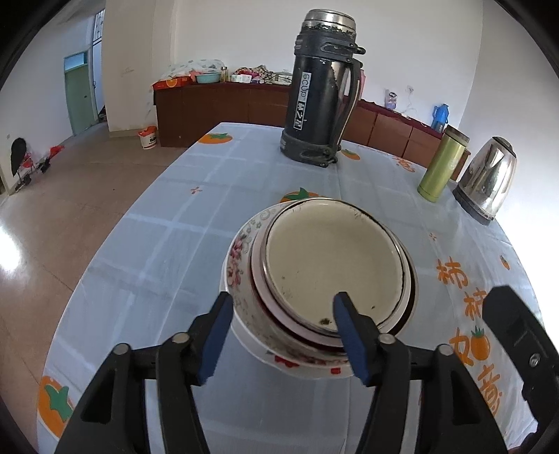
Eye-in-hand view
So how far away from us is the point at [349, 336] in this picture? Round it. approx. 9 cm
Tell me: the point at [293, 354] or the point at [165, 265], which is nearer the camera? the point at [293, 354]
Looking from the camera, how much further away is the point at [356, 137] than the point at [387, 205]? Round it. approx. 150 cm
